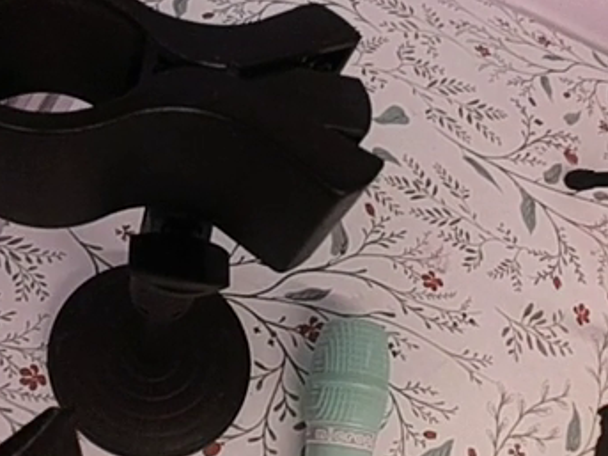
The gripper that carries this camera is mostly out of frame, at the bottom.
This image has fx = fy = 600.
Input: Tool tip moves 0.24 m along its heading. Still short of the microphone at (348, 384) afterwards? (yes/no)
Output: No.
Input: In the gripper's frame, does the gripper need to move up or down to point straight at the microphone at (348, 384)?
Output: Down.
